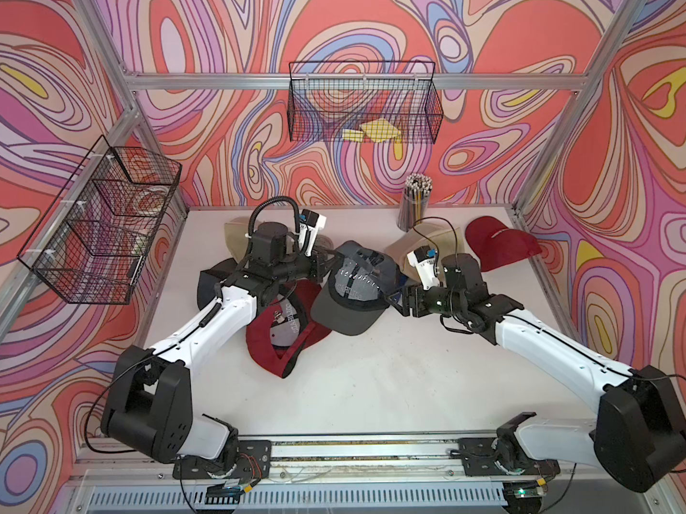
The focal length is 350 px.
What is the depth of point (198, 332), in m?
0.498
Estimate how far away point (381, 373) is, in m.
0.883
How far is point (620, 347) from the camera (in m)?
0.833
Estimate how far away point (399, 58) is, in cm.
90.6
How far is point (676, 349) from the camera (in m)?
0.691
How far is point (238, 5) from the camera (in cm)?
80.4
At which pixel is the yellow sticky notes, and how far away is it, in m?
(378, 129), 0.923 m
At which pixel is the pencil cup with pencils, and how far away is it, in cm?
(415, 197), 104.6 cm
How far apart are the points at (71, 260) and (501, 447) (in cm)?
91.9
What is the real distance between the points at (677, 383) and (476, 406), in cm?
38.3
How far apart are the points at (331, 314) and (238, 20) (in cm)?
74.0
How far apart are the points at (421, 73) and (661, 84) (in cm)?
49.8
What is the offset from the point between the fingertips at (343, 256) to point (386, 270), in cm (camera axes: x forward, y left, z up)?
2.2, -10.2, -3.4
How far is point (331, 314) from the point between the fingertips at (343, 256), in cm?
17.7
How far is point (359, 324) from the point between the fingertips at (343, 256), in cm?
21.8
